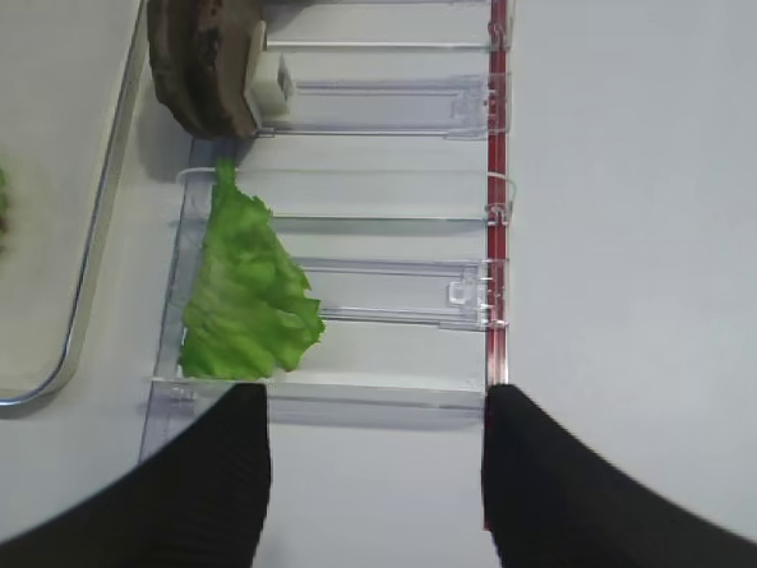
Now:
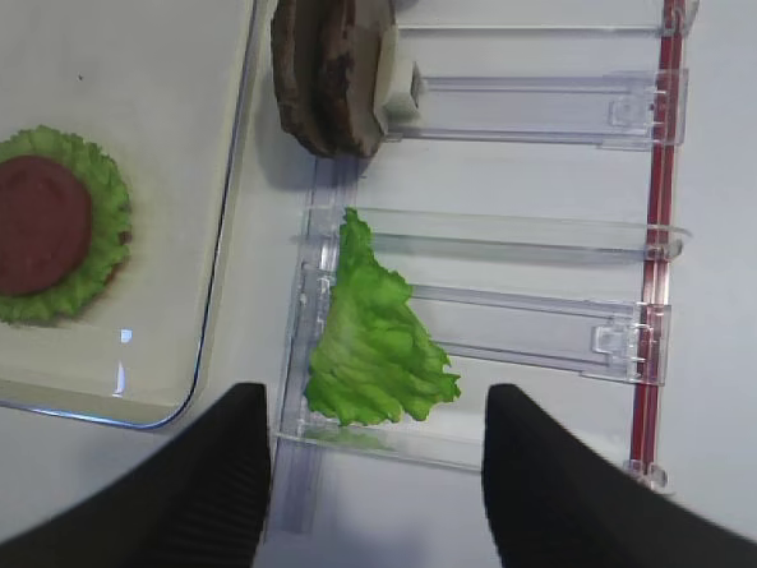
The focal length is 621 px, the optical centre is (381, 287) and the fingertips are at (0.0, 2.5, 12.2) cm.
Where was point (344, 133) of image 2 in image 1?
[214, 103]
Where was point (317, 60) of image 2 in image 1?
[189, 34]
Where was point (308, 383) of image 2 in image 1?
[181, 348]
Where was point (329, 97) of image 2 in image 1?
[200, 64]
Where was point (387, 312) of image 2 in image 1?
[250, 238]
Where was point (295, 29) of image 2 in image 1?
[168, 8]
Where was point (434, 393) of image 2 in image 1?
[300, 329]
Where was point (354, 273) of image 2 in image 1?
[220, 213]
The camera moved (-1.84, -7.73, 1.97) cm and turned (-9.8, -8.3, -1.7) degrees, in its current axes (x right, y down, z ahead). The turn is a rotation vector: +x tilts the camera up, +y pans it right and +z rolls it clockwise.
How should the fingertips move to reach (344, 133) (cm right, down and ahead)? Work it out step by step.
Same point in image 1: (214, 103)
Lens distortion: small
Without the rotation = (214, 103) rotated by (9.8, 8.3, 1.7) degrees = (307, -17)
Parallax in y = -17 − 133 = -150 px
Pixels from centre = -17 − 287 = -304 px
Depth = (focal length × move down − pixels from centre × move ahead) / parallax = (621 × (-7.73) − (-304) × 1.97) / (-150) = (-4800.33 − (-598.88)) / (-150) = -4201.45 / (-150) = 28.0 cm
Right of the camera = (x − centre x) × depth / focal length = (344 − 381) × 28.0 / 621 = -1.7 cm
Down from the camera = (y − centre y) × depth / focal length = (133 − 287) × 28.0 / 621 = -6.9 cm
Offset = (right, down, depth) − fingertips = (-1.7, -6.9, 28.0) − (0.0, 2.5, 12.2) = (-1.7, -9.4, 15.8) cm
Between the fingers? no
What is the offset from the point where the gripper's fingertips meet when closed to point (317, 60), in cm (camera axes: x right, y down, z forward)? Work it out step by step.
Same point in image 1: (189, 34)
Lens distortion: small
Without the rotation = (189, 34) rotated by (9.8, 8.3, 1.7) degrees = (281, -94)
Parallax in y = -94 − 60 = -154 px
Pixels from centre = -94 − 287 = -381 px
Depth = (focal length × move down − pixels from centre × move ahead) / parallax = (621 × (-7.73) − (-381) × 1.97) / (-154) = (-4800.33 − (-750.57)) / (-154) = -4049.76 / (-154) = 26.3 cm
Right of the camera = (x − centre x) × depth / focal length = (317 − 381) × 26.3 / 621 = -2.7 cm
Down from the camera = (y − centre y) × depth / focal length = (60 − 287) × 26.3 / 621 = -9.6 cm
Offset = (right, down, depth) − fingertips = (-2.7, -9.6, 26.3) − (0.0, 2.5, 12.2) = (-2.7, -12.1, 14.1) cm
Between the fingers? no
